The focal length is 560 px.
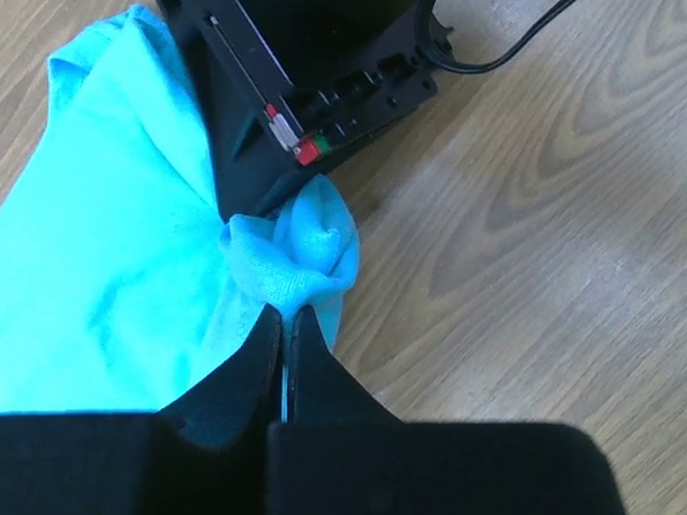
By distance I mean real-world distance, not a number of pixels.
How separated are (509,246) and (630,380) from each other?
0.230 feet

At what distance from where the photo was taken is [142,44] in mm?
211

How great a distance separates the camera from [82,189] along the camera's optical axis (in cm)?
23.5

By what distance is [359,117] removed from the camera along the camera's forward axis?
0.154 m

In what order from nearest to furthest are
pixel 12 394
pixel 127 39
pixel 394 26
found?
pixel 394 26 < pixel 127 39 < pixel 12 394

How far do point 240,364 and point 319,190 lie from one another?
92mm

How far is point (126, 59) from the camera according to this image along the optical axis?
21.6 centimetres

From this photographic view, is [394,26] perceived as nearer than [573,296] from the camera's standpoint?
Yes

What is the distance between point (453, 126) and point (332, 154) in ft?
0.306

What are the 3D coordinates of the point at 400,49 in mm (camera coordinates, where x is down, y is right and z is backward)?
(-61, 17, -164)

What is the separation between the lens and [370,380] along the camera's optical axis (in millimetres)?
239

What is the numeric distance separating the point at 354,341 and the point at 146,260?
0.094 metres

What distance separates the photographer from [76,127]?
23.6 cm

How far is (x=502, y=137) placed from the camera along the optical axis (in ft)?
0.750

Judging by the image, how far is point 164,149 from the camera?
0.217 meters

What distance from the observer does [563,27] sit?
0.224 metres

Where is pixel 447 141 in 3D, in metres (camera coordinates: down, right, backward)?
(-0.048, 0.043, -0.232)

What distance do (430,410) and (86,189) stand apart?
0.174 metres

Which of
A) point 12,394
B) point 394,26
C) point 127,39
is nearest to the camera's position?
point 394,26

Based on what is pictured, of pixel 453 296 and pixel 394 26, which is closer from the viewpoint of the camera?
pixel 394 26

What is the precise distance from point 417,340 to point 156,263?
0.373ft

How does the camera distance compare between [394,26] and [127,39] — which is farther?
[127,39]

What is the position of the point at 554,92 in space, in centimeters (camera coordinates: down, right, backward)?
(-6.6, 8.4, -22.5)
